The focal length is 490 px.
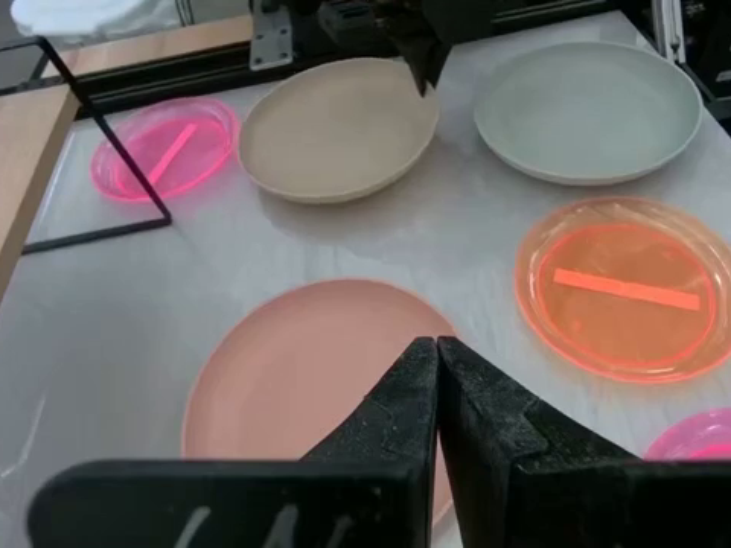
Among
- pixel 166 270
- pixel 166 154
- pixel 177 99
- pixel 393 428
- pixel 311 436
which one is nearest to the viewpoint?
pixel 393 428

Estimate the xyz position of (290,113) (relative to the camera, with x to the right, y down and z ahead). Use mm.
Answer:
(-83, -179, 559)

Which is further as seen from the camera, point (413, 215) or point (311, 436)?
point (413, 215)

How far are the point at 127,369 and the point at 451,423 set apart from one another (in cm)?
37.3

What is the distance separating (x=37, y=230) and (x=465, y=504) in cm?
56.1

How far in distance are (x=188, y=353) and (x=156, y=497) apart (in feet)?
1.262

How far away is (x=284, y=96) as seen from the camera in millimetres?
565

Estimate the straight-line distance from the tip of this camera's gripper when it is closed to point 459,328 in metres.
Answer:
0.263

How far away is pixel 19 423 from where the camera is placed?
1.273ft

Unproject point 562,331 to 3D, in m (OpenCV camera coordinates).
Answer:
(0.142, 0.041, 0.345)

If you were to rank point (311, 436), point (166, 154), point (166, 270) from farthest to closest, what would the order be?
1. point (166, 154)
2. point (166, 270)
3. point (311, 436)

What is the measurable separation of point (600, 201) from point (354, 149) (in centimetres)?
24.2

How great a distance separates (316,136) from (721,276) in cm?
39.1

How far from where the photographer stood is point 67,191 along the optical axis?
54.6cm

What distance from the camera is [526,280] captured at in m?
0.375

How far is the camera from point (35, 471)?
1.189 feet

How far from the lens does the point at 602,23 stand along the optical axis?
56.5cm

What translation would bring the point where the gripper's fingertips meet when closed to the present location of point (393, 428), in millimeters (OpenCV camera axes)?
(-13, 0, -44)

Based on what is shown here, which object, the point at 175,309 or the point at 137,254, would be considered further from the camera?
the point at 137,254

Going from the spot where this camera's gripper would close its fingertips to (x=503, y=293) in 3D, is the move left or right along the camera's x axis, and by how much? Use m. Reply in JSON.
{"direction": "right", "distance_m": 0.090}

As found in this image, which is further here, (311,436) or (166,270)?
(166,270)

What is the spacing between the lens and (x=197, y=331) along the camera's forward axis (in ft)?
1.338

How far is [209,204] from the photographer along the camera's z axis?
0.495 meters

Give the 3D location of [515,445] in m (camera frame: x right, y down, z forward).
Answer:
(0.019, 0.021, 0.060)

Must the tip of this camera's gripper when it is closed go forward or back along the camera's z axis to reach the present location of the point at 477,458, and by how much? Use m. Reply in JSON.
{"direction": "back", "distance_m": 0.034}

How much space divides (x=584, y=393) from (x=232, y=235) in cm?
32.6

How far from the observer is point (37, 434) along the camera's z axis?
380 millimetres
